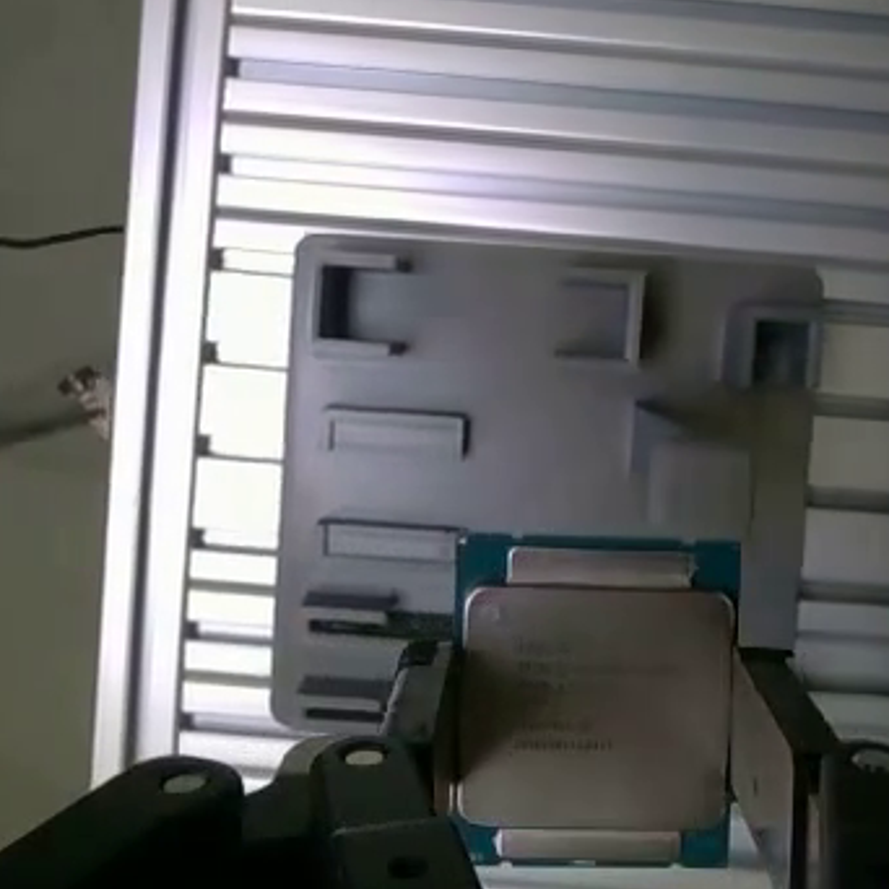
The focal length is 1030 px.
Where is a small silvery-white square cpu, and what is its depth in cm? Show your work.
Location: (596, 690)
Endpoints: (591, 830), (598, 589)
Span in pixels = √((598 - 591)² + (830 - 589)²) = 241 px
Real span ≈ 3.8 cm
Distance from the camera = focal length × real span / span in pixels = 1030 × 3.8 / 241 = 16.2 cm
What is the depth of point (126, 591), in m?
0.44
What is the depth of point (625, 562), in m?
0.16
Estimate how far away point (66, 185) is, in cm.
125.2
